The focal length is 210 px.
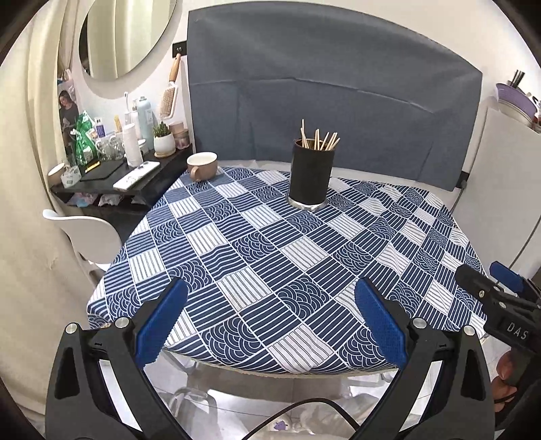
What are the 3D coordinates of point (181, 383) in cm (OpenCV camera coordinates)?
(-42.3, 77.9, 69.9)

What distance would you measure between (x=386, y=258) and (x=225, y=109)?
68.1 cm

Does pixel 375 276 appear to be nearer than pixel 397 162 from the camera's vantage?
Yes

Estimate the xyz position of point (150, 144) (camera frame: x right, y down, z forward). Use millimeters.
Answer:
(-480, -308, 697)

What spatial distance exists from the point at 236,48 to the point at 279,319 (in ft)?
2.502

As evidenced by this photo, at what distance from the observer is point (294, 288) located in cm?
35.9

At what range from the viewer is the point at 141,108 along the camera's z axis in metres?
0.603

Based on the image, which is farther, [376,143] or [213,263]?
[376,143]

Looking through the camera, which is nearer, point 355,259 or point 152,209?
point 355,259

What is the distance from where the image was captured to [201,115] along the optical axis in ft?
2.204

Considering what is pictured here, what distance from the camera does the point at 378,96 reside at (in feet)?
1.800

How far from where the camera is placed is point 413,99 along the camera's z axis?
0.518 metres

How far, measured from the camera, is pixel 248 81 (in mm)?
580

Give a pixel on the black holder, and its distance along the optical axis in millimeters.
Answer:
[311,173], 485 millimeters

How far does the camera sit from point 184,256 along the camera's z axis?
1.317ft

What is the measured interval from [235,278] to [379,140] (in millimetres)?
678

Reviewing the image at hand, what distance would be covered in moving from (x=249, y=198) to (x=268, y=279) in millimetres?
270

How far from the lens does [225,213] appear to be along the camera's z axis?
20.28 inches
